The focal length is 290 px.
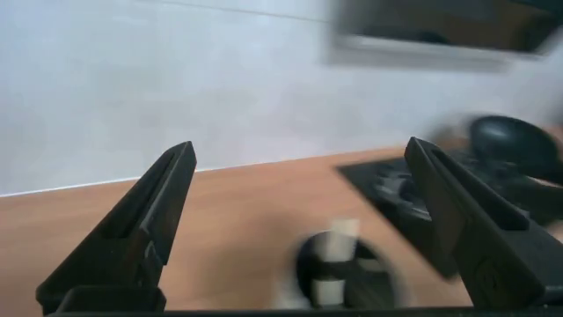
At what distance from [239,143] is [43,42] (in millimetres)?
469

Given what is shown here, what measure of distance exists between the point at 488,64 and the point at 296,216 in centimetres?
92.1

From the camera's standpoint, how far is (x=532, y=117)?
1402mm

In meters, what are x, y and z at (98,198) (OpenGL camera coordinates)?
(-0.403, -0.079, -0.621)

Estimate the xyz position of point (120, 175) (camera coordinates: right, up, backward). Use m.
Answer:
(-0.403, -0.033, -0.711)

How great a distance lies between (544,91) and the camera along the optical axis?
4.237ft

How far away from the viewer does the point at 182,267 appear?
0.529 metres

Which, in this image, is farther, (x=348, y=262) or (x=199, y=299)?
(x=199, y=299)

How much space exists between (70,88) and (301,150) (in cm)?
62.7

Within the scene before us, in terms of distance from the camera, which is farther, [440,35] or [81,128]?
[440,35]

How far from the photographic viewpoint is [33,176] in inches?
24.54

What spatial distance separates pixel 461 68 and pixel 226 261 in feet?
3.255

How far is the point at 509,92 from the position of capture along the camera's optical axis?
3.982ft

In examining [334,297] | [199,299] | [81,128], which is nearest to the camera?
[334,297]

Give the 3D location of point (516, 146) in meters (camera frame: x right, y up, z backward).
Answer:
(0.830, 0.056, -1.009)

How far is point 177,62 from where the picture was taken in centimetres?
61.0

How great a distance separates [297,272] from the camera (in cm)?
33.0

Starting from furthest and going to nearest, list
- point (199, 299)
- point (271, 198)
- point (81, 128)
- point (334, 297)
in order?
point (271, 198)
point (81, 128)
point (199, 299)
point (334, 297)

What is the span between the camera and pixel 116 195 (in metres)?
0.637

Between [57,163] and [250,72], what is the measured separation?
0.482 metres

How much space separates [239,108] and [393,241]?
0.485 meters

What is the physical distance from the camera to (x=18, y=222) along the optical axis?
1.740 ft
